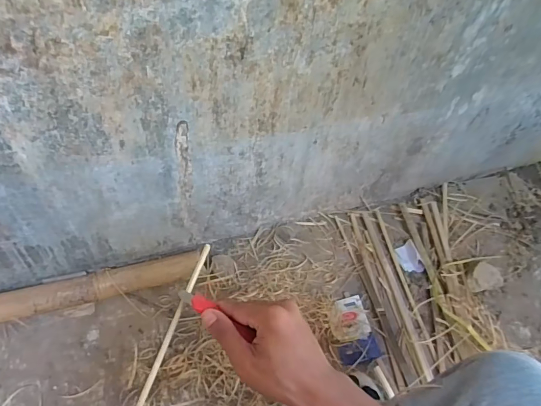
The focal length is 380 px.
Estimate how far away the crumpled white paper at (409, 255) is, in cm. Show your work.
Edges: (406, 241), (422, 272)
True size ≈ 9.0 cm
Size in the image = √((422 − 406)² + (272 − 241)²) = 35 px
Distance = focal length × true size ÷ size in the image = 380 × 9.0 ÷ 35 = 97.7 cm
